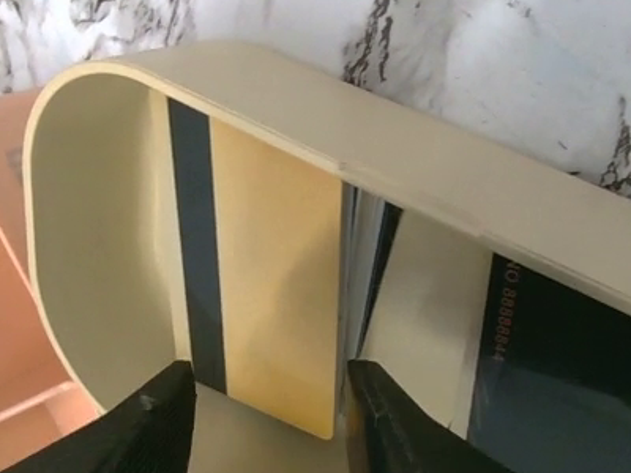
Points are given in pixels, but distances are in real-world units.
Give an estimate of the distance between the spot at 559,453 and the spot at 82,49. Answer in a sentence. The distance is about 17 centimeters.
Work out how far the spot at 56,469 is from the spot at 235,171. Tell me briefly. roughly 9 centimeters
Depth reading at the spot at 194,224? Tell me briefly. Close to 17 centimeters.
